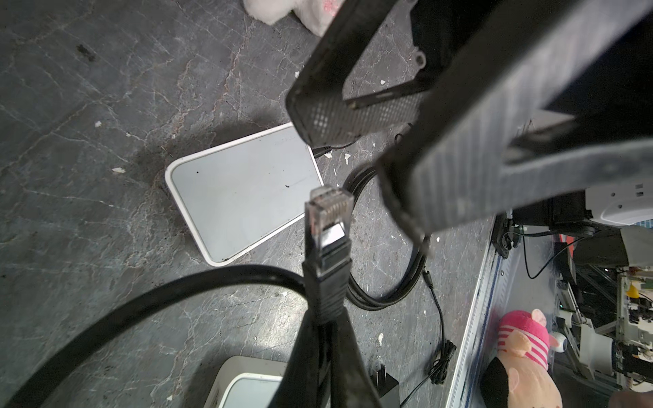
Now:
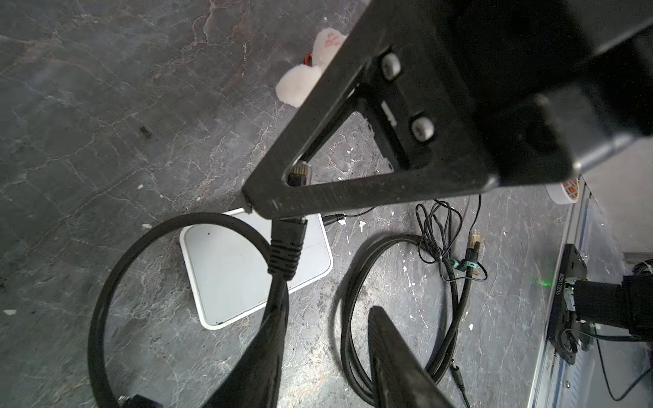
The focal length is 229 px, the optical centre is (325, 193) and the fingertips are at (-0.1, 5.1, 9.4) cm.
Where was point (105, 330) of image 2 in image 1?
[99, 283]
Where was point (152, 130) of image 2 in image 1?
[94, 50]
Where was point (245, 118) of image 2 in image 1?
[211, 37]
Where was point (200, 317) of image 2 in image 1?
[205, 256]
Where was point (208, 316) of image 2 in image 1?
[213, 254]
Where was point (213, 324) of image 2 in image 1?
[219, 261]
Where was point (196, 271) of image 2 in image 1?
[192, 212]
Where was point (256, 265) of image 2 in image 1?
[254, 201]
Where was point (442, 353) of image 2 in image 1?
[416, 264]
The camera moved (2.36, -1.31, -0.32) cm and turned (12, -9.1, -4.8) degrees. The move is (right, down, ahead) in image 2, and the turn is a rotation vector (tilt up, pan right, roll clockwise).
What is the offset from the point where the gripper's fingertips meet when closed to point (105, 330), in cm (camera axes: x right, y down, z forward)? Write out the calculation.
Match in image 1: (99, 283)
Lens distortion: small
With the camera's turn undone = (99, 283) rotated by (-12, 9.1, 4.8) degrees = (137, 309)
Disparity in x = 137 - 105 = 32 px
Pixels from centre = 137 - 325 = -188 px
Depth = (focal length * move right - pixels from centre * move ahead) / disparity = (229 * 2.36 - (-188) * (-0.32)) / 32 = (540.44 - 60.16) / 32 = 480.28 / 32 = 15.0 cm
Right of the camera ~ -14.5 cm
Down from the camera ~ 8.4 cm
From the fingertips = (right, down, depth) - fingertips = (-14.5, 8.4, 15.0) - (-0.1, 5.1, 9.4) = (-14.4, 3.3, 5.6) cm
Between the fingers? no
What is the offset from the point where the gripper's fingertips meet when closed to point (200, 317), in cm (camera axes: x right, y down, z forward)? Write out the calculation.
Match in image 1: (205, 256)
Lens distortion: small
With the camera's turn undone = (205, 256) rotated by (-12, 9.1, 4.8) degrees = (234, 296)
Disparity in x = 234 - 200 = 34 px
Pixels from centre = 234 - 325 = -91 px
Depth = (focal length * move right - pixels from centre * move ahead) / disparity = (229 * 2.36 - (-91) * (-0.32)) / 34 = (540.44 - 29.12) / 34 = 511.32 / 34 = 15.0 cm
Right of the camera ~ -8.2 cm
Down from the camera ~ 7.7 cm
From the fingertips = (right, down, depth) - fingertips = (-8.2, 7.7, 15.0) - (-0.1, 5.1, 9.4) = (-8.1, 2.6, 5.6) cm
Between the fingers? no
